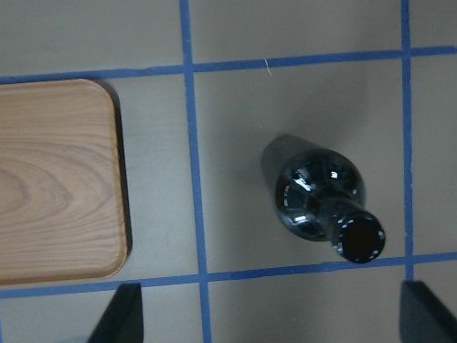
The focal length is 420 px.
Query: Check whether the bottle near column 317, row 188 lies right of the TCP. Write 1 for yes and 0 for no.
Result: 1
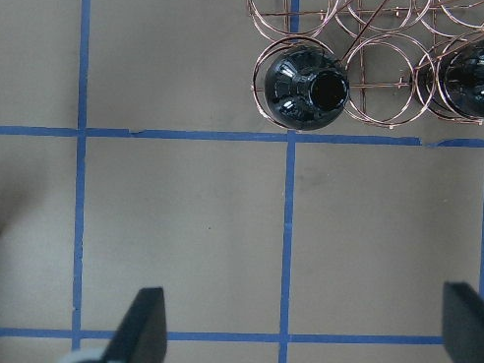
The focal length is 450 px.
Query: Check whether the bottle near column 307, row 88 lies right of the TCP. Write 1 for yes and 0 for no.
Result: 1
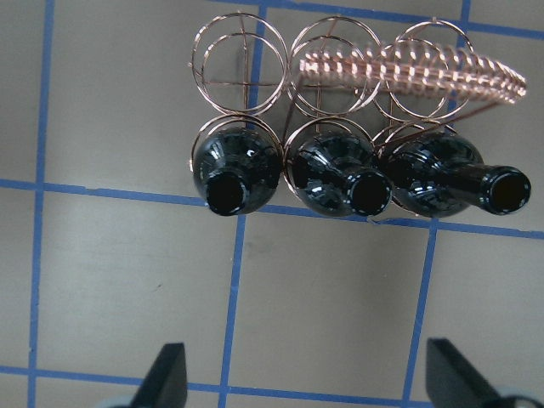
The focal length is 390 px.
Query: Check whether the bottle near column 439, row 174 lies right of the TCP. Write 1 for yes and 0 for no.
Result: 1
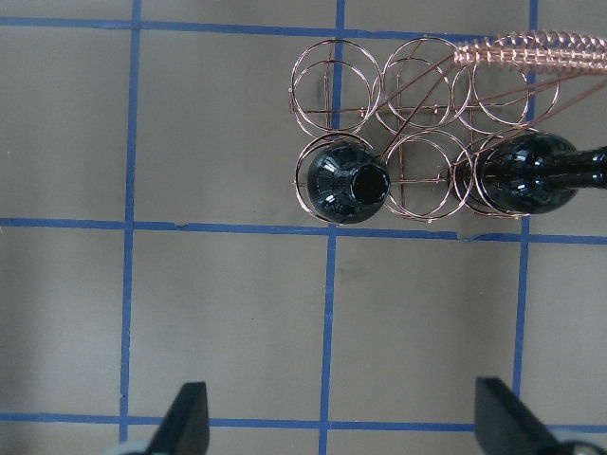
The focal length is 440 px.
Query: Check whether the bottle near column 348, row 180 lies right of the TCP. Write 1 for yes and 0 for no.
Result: 1
